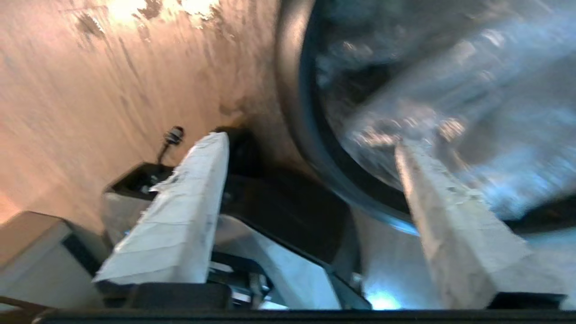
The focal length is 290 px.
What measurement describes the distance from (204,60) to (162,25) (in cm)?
9.4

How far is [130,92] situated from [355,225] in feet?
1.971

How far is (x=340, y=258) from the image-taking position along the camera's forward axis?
0.474 m

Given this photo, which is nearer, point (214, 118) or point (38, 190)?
point (214, 118)

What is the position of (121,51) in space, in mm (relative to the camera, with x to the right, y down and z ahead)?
(-346, -235, 601)

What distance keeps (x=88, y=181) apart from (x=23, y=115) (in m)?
0.264

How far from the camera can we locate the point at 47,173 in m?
1.045

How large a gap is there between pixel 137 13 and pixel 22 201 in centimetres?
124.7

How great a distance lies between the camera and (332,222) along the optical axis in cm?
51.2

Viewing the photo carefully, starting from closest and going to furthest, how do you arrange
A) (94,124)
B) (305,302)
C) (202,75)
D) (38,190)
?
(305,302), (202,75), (94,124), (38,190)

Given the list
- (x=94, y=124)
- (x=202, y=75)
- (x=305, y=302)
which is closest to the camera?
(x=305, y=302)

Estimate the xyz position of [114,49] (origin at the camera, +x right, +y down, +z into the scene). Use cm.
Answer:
(-36.4, -24.1, 60.4)

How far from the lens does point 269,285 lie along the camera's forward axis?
0.476 meters

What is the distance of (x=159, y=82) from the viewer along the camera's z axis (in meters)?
0.619

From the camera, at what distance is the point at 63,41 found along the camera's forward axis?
632mm

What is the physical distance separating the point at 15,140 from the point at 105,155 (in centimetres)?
38.4

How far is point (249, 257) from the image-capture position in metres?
0.439

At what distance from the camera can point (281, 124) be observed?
580 millimetres

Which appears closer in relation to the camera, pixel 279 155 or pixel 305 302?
pixel 305 302

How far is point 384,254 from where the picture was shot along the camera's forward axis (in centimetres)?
74.0

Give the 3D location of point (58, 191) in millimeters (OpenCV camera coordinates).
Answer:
(-883, 104, 1113)

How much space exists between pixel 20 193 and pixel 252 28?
1358mm

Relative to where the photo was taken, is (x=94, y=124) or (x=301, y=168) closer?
(x=301, y=168)
